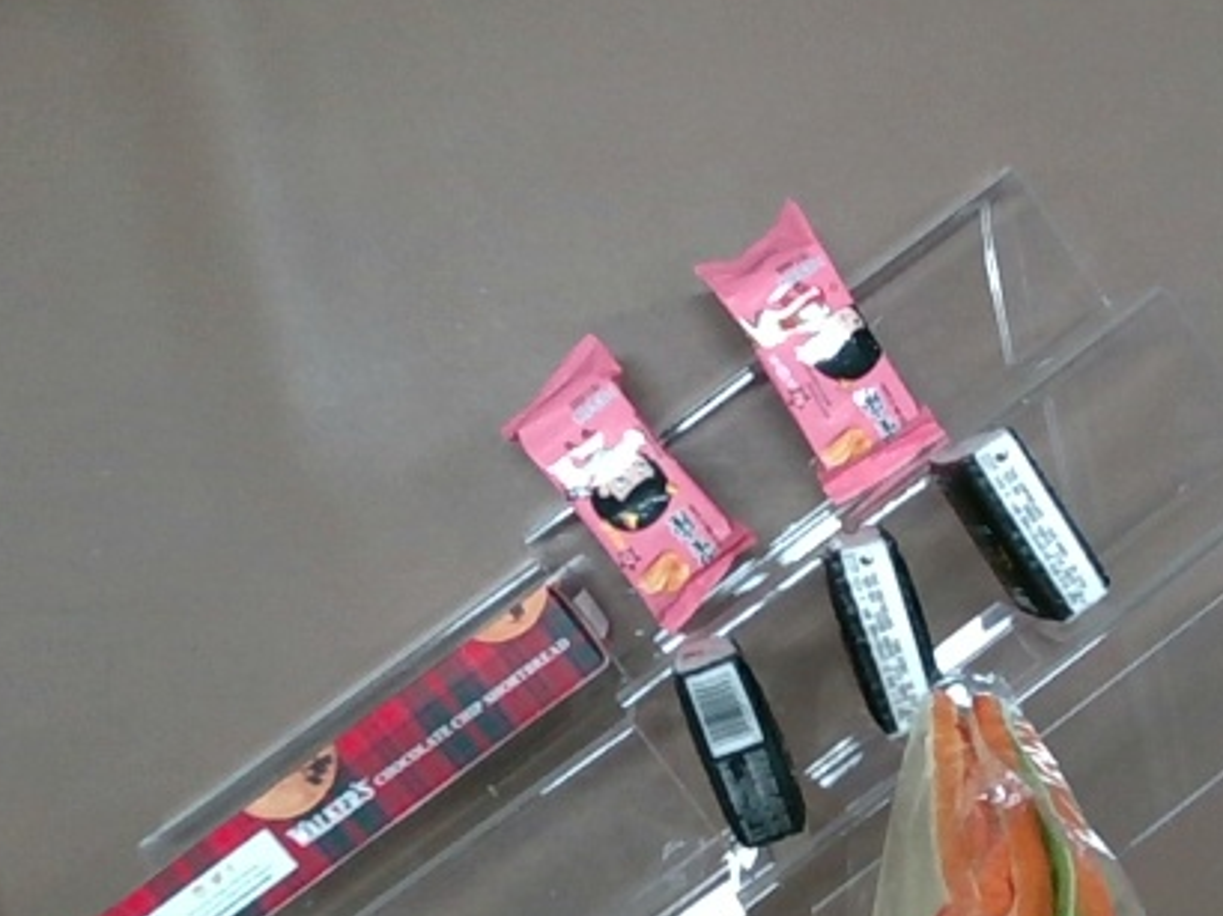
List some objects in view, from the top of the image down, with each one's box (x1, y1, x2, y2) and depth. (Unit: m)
1. pink snack packet: [695, 203, 946, 501]; 0.500 m
2. pink snack packet: [504, 334, 755, 630]; 0.490 m

